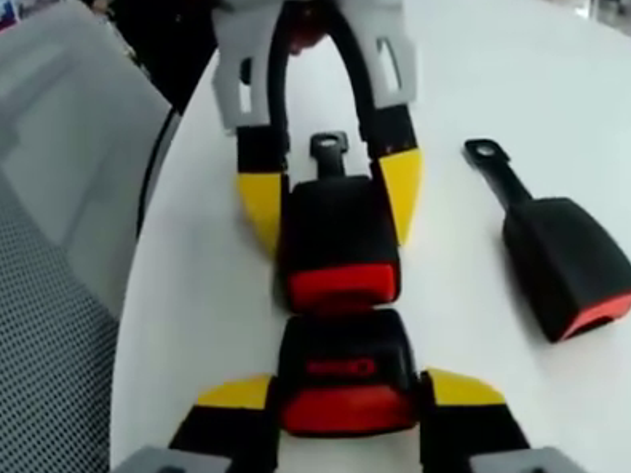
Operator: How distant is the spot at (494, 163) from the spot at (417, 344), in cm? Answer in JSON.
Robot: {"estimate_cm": 13.7}
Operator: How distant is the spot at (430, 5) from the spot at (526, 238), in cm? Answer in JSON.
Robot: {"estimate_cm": 74.7}
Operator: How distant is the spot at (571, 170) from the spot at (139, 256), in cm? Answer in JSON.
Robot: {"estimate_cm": 30.7}
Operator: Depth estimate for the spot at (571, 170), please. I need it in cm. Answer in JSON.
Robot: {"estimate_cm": 19.2}
